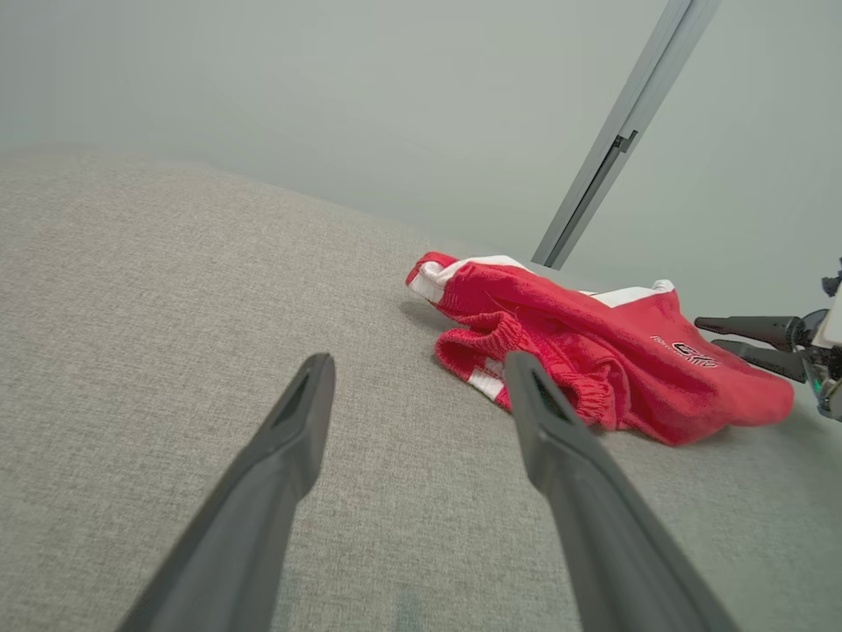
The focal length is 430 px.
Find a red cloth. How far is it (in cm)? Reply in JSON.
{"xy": [645, 378], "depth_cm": 25.2}
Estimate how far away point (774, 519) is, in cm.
25.5
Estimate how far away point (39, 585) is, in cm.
13.1
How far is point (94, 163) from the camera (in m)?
0.356
